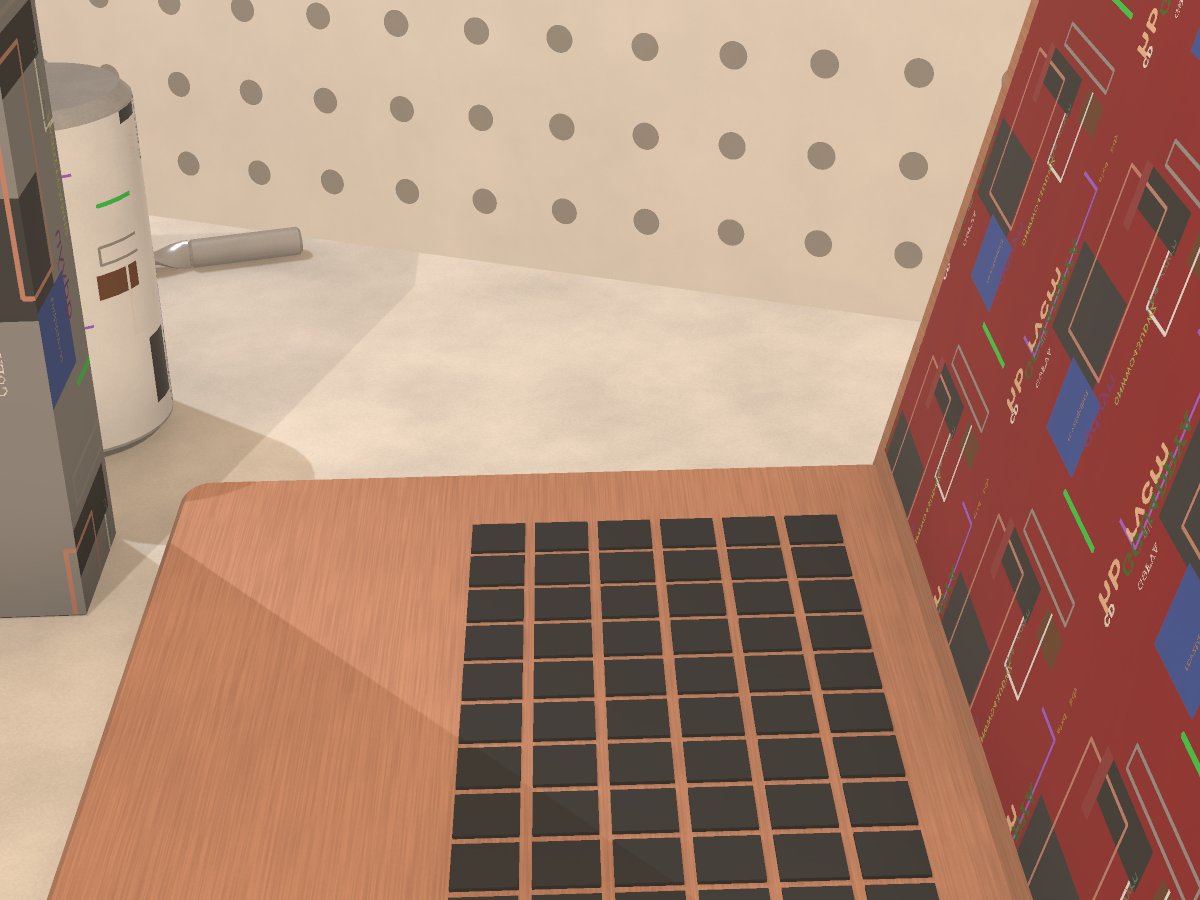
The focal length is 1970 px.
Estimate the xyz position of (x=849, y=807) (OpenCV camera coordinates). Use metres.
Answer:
(0.060, 0.086, 0.474)

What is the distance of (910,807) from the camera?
0.473 meters

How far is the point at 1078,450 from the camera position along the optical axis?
0.458m

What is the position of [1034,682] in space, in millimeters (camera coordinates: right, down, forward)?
(101, 54, 456)

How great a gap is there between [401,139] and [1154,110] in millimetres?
725

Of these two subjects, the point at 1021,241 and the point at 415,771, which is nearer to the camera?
the point at 415,771

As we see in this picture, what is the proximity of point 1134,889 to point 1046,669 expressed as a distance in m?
0.076

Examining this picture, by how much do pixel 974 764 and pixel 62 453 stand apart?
26.7 cm

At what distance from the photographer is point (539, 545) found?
1.925 ft

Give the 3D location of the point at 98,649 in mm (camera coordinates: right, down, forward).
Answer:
(-144, 57, 565)

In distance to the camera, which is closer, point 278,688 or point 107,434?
point 278,688

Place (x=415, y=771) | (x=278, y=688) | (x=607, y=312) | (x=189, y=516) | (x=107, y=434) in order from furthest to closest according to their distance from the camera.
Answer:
(x=607, y=312), (x=107, y=434), (x=189, y=516), (x=278, y=688), (x=415, y=771)

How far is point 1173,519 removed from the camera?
399mm

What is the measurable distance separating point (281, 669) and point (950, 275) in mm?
228

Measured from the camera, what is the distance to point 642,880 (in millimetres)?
451

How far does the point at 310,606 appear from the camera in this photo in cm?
56.1

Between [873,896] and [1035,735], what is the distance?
2.05 inches

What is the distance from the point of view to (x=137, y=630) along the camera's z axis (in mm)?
573

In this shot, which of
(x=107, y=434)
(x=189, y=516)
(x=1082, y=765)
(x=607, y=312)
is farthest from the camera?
(x=607, y=312)

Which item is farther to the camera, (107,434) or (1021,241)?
(107,434)

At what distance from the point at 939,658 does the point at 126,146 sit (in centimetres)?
30.9

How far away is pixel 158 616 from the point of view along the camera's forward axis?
55.8 centimetres

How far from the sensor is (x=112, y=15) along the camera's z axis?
3.828 ft
